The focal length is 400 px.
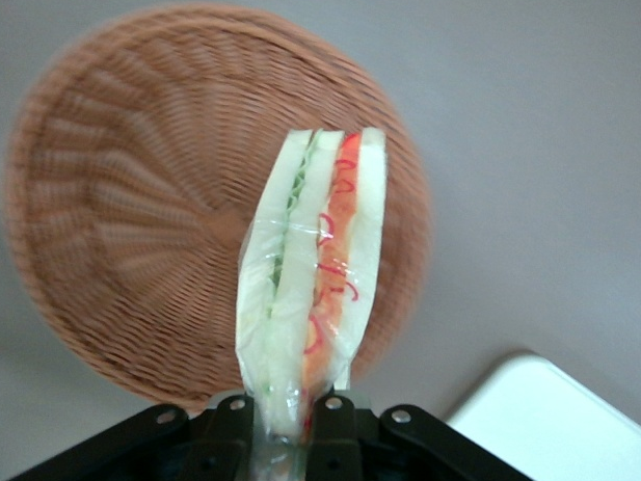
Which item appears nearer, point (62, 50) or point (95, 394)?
point (62, 50)

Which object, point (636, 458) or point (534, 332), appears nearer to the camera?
point (534, 332)

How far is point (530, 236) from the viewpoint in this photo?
335 millimetres

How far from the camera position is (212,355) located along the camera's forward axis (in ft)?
1.127

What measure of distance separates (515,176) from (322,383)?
0.880 ft

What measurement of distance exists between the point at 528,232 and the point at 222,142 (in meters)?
0.259

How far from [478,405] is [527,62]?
0.988ft

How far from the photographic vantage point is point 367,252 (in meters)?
0.139

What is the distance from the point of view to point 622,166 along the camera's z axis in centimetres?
31.8

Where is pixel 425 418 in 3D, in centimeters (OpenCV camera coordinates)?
(2.8, 4.8, 10.8)

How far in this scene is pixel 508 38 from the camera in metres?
0.294

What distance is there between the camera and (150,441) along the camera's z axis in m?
0.100

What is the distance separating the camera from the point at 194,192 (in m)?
0.319

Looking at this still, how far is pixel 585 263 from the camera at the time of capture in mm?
340

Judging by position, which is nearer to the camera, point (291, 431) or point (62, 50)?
point (291, 431)

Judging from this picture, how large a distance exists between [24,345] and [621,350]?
0.547 meters

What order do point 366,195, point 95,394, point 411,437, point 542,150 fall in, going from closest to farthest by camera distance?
point 411,437
point 366,195
point 542,150
point 95,394

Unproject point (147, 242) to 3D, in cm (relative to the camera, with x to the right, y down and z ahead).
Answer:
(-14.0, 0.2, 32.8)

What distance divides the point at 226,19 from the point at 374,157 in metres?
0.154

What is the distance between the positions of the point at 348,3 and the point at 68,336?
1.053ft

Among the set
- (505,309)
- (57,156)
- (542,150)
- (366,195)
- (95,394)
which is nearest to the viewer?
(366,195)

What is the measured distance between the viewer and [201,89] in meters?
0.295

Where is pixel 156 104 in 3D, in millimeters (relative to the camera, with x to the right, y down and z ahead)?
(-121, -100, 298)
